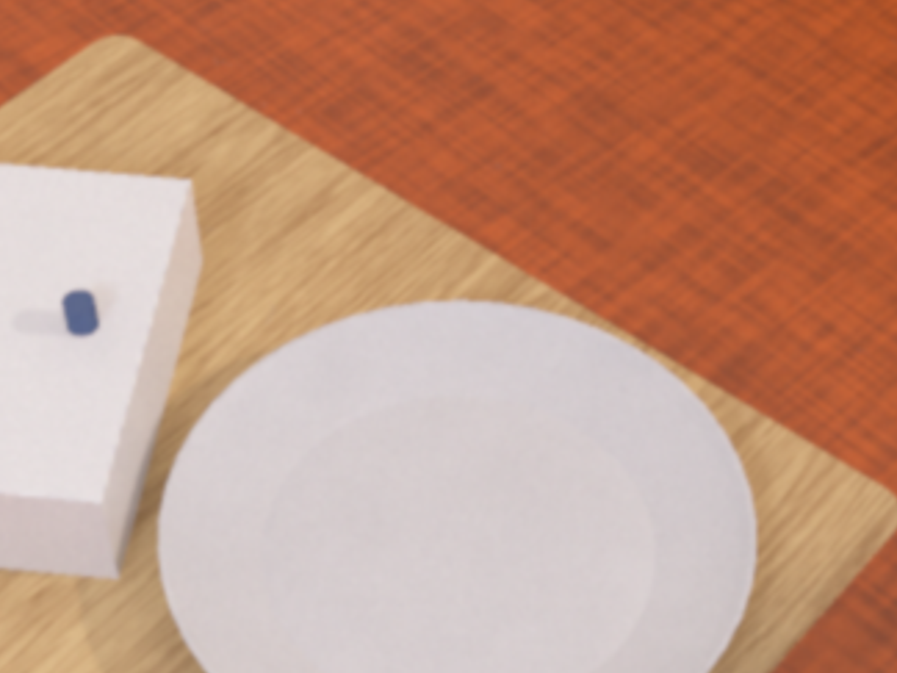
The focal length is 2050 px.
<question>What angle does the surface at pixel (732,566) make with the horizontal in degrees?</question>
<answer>30°.</answer>
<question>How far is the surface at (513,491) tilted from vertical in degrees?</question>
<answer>90°.</answer>
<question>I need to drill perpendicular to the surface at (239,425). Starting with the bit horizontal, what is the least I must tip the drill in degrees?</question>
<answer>63°.</answer>
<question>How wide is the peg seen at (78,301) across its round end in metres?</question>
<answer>0.010 meters.</answer>
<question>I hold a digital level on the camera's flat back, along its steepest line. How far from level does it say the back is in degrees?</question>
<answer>42°.</answer>
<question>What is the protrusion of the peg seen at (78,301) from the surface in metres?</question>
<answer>0.011 meters.</answer>
